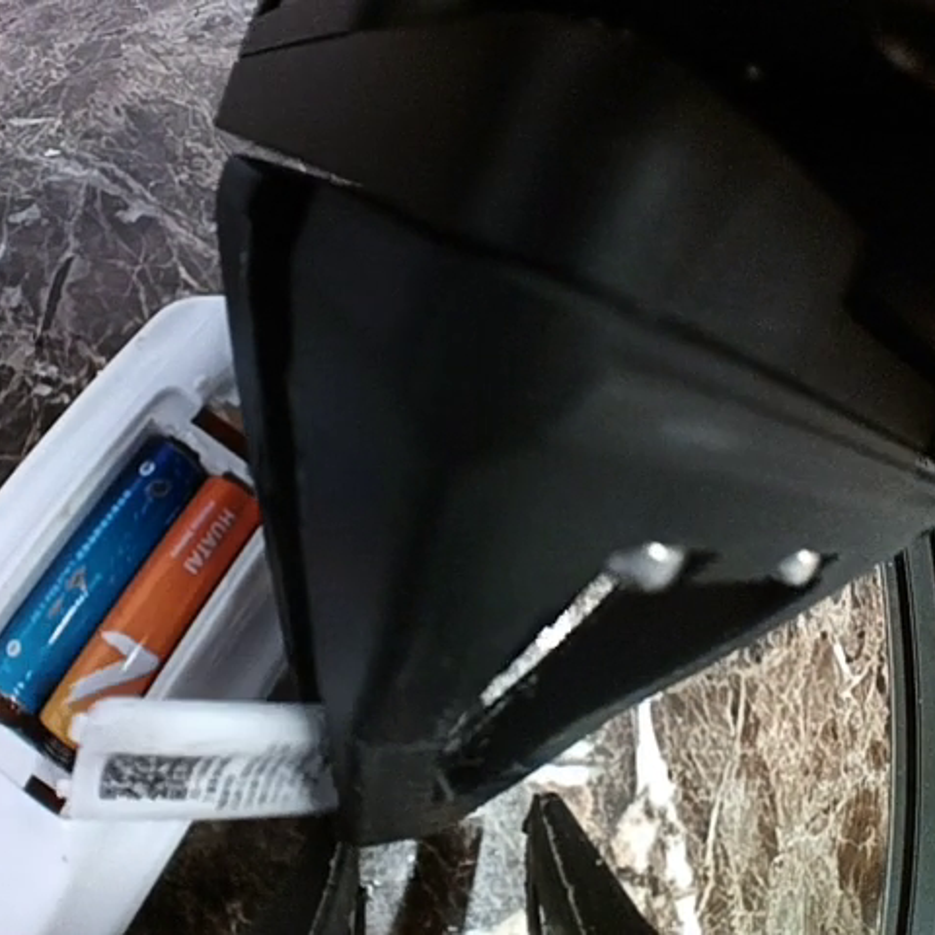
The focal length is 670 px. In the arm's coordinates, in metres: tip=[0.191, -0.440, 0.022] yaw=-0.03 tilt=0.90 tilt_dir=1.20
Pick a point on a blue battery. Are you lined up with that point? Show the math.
Blue battery: at (37, 647)
Where the gripper would land if lowered straight down: (421, 818)
Gap right in the image ≈ -0.059 m
Gap up in the image ≈ 0.022 m
Image right, in the arm's axes = (cos(yaw), sin(yaw)) = (cos(-0.03), sin(-0.03)) = (1.000, -0.030)
Image up, in the arm's axes = (-sin(yaw), cos(yaw)) = (0.030, 1.000)
Move = gap right · image right + gap up · image up = -0.059 · (1.000, -0.030) + 0.022 · (0.030, 1.000) = (-0.058, 0.024) m
Goal = tip + move = (0.191, -0.440) + (-0.058, 0.024) = (0.133, -0.416) m
Length of the move = √((-0.058)² + 0.024²) = 0.063 m
Lined up (within 0.02 m)? 0.063 ≥ 0.02, so no
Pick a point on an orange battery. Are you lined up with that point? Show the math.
Orange battery: at (141, 632)
Where the gripper would land if lowered straight down: (421, 818)
Gap right in the image ≈ -0.046 m
Gap up in the image ≈ 0.026 m
Image right, in the arm's axes = (cos(yaw), sin(yaw)) = (cos(-0.03), sin(-0.03)) = (1.000, -0.030)
Image up, in the arm's axes = (-sin(yaw), cos(yaw)) = (0.030, 1.000)
Move = gap right · image right + gap up · image up = -0.046 · (1.000, -0.030) + 0.026 · (0.030, 1.000) = (-0.045, 0.027) m
Goal = tip + move = (0.191, -0.440) + (-0.045, 0.027) = (0.146, -0.413) m
Length of the move = √((-0.045)² + 0.027²) = 0.052 m
Lined up (within 0.02 m)? 0.052 ≥ 0.02, so no
